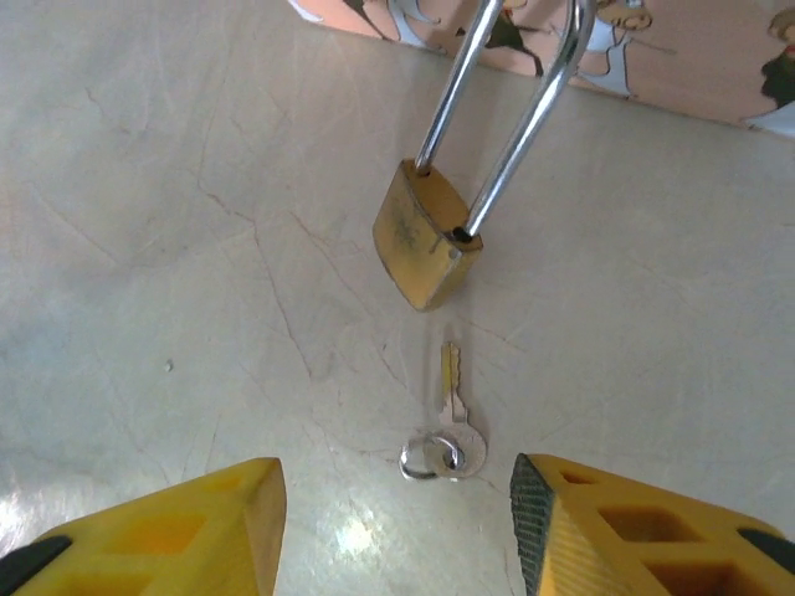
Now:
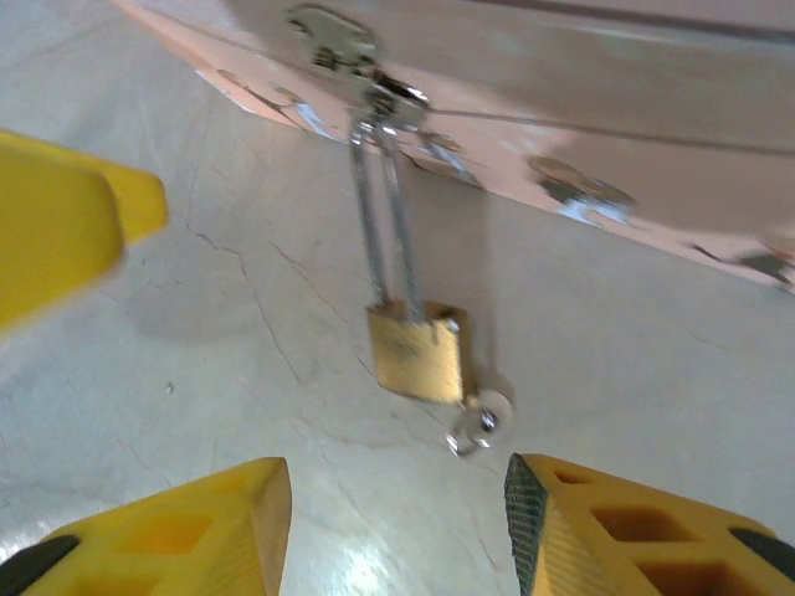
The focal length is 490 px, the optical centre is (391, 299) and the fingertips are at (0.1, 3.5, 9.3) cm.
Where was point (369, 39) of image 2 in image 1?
out of view
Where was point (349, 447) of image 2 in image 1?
[363, 459]
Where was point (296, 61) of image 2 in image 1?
out of view
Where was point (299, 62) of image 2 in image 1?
out of view
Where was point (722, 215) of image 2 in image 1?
out of view
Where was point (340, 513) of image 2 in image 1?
[350, 532]
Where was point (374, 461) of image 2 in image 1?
[391, 479]
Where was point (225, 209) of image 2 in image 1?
[241, 167]
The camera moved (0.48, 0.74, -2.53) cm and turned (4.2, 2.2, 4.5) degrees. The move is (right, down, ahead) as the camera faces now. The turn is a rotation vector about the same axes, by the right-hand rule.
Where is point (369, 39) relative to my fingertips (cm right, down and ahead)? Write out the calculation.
Match in image 1: out of view, so can't triangulate
Depth by eye ≈ 8.6 cm
Right of the camera = (x − centre x) × depth ÷ focal length = (369 − 391) × 8.6 ÷ 490 = -0.4 cm
Down from the camera = (y − centre y) × depth ÷ focal length = (39 − 299) × 8.6 ÷ 490 = -4.6 cm
Offset = (right, down, depth) − fingertips = (-0.4, -4.6, 8.6) − (0.1, 3.5, 9.3) = (-0.5, -8.1, -0.7) cm
If I closed now, would that point be between the fingertips? no
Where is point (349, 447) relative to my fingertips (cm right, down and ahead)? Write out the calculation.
Match in image 1: (363, 459)
Lens distortion: small
Without the rotation = (363, 459) rotated by (-4.2, -2.2, -4.5) degrees = (358, 503)
Parallax in y = 503 − 447 = 56 px
Pixels from centre = 503 − 299 = 204 px
Depth = (focal length × move down − pixels from centre × move ahead) ÷ parallax = (490 × 0.74 − 204 × (-2.53)) ÷ 56 = (362.6 − (-516.12)) ÷ 56 = 878.72 ÷ 56 = 15.7 cm
Right of the camera = (x − centre x) × depth ÷ focal length = (349 − 391) × 15.7 ÷ 490 = -1.3 cm
Down from the camera = (y − centre y) × depth ÷ focal length = (447 − 299) × 15.7 ÷ 490 = 4.7 cm
Offset = (right, down, depth) − fingertips = (-1.3, 4.7, 15.7) − (0.1, 3.5, 9.3) = (-1.4, 1.2, 6.4) cm
If I closed now, would that point be between the fingertips? no
